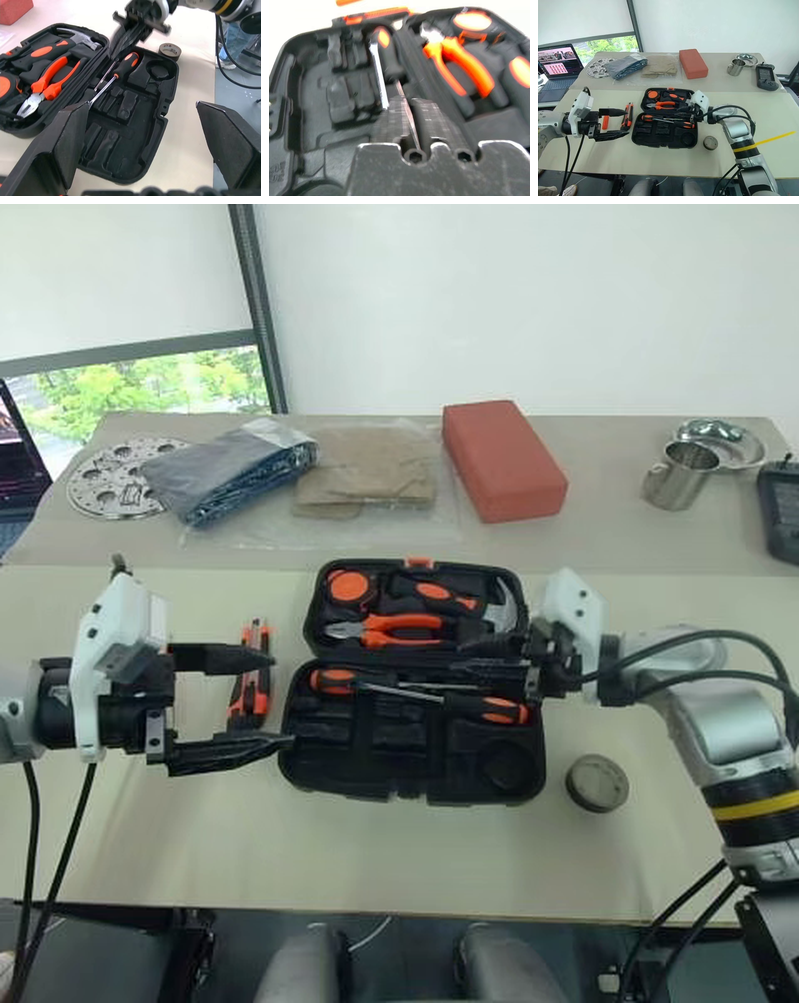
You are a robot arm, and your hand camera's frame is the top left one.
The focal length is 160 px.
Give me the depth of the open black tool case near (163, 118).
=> It's 8.9in away.
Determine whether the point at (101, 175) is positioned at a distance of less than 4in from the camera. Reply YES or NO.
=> NO.
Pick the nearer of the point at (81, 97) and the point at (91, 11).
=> It's the point at (81, 97).
